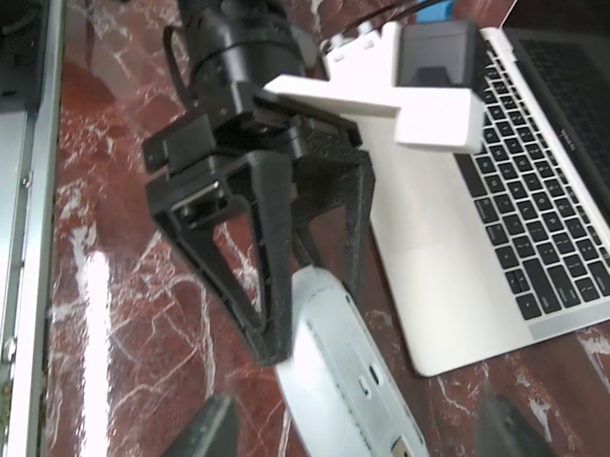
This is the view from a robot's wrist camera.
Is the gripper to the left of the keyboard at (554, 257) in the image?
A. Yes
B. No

A

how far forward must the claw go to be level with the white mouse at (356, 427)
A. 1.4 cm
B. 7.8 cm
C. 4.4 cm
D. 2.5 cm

C

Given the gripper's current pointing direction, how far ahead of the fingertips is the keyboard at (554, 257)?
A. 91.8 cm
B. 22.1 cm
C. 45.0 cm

B

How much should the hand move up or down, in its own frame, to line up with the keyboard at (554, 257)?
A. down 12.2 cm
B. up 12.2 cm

A

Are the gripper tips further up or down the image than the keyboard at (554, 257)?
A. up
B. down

B

